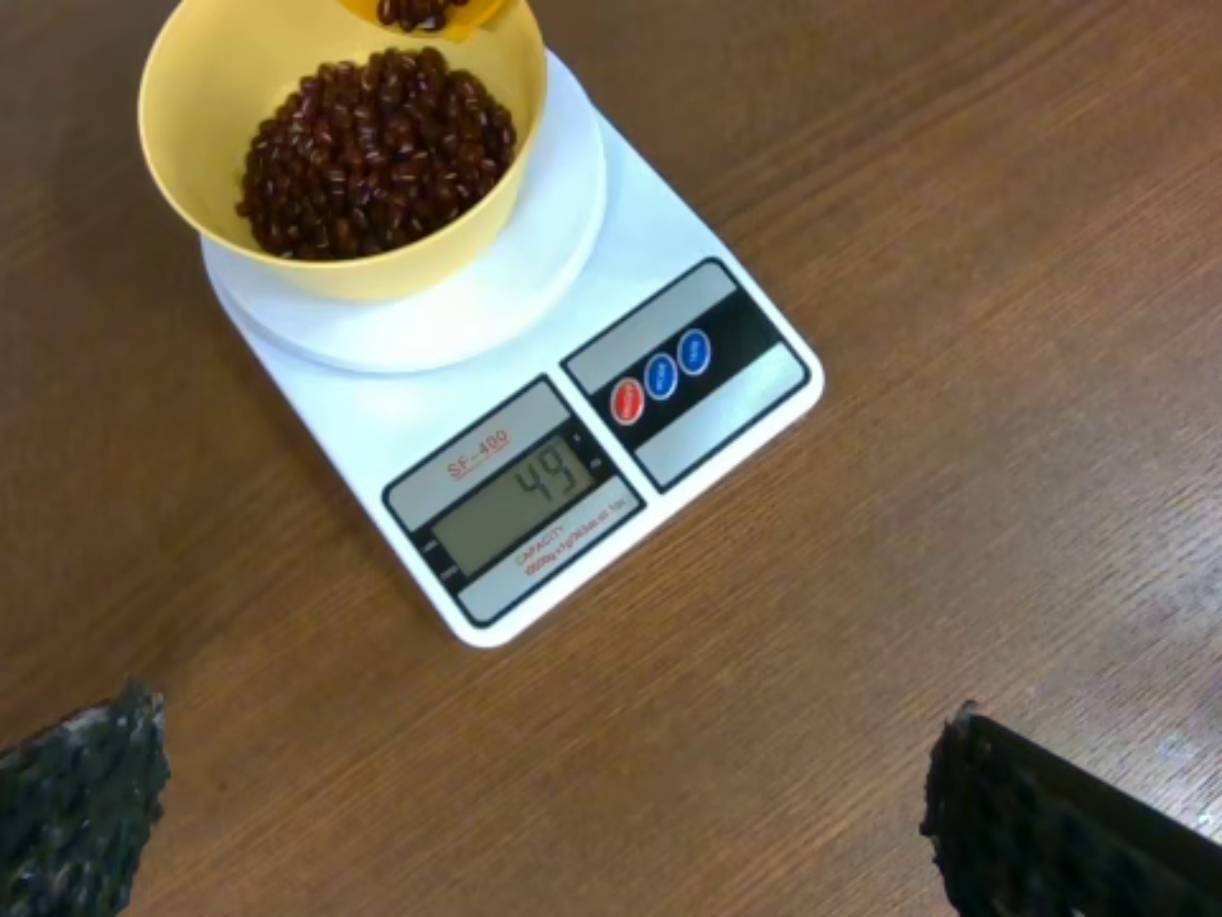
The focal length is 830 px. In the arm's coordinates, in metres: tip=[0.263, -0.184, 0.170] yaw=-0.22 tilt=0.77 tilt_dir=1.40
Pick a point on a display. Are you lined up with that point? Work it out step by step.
Display: at (518, 497)
Spot straight below the gripper: (583, 740)
Offset right in the image ≈ -0.021 m
Offset up in the image ≈ 0.075 m
Image right, in the arm's axes = (cos(yaw), sin(yaw)) = (cos(-0.22), sin(-0.22)) = (0.976, -0.218)
Image up, in the arm's axes = (-sin(yaw), cos(yaw)) = (0.218, 0.976)
Move = offset right × image right + offset up × image up = -0.021 × (0.976, -0.218) + 0.075 × (0.218, 0.976) = (-0.004, 0.078) m
Target = tip + move = (0.263, -0.184) + (-0.004, 0.078) = (0.259, -0.106) m
Length of the move = √((-0.004)² + 0.078²) = 0.078 m
Lined up (within 0.02 m)? 0.078 ≥ 0.02, so no
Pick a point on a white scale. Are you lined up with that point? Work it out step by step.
White scale: at (765, 383)
Spot straight below the gripper: (583, 740)
Offset right in the image ≈ 0.062 m
Offset up in the image ≈ 0.115 m
Image right, in the arm's axes = (cos(yaw), sin(yaw)) = (cos(-0.22), sin(-0.22)) = (0.976, -0.218)
Image up, in the arm's axes = (-sin(yaw), cos(yaw)) = (0.218, 0.976)
Move = offset right × image right + offset up × image up = 0.062 × (0.976, -0.218) + 0.115 × (0.218, 0.976) = (0.086, 0.099) m
Target = tip + move = (0.263, -0.184) + (0.086, 0.099) = (0.349, -0.085) m
Length of the move = √(0.086² + 0.099²) = 0.131 m
Lined up (within 0.02 m)? 0.131 ≥ 0.02, so no
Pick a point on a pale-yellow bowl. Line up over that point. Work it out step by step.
Pale-yellow bowl: at (202, 141)
Spot straight below the gripper: (583, 740)
Offset right in the image ≈ -0.118 m
Offset up in the image ≈ 0.179 m
Image right, in the arm's axes = (cos(yaw), sin(yaw)) = (cos(-0.22), sin(-0.22)) = (0.976, -0.218)
Image up, in the arm's axes = (-sin(yaw), cos(yaw)) = (0.218, 0.976)
Move = offset right × image right + offset up × image up = -0.118 × (0.976, -0.218) + 0.179 × (0.218, 0.976) = (-0.076, 0.200) m
Target = tip + move = (0.263, -0.184) + (-0.076, 0.200) = (0.187, 0.016) m
Length of the move = √((-0.076)² + 0.200²) = 0.214 m
Lined up before moving (within 0.02 m)? 0.214 ≥ 0.02, so no
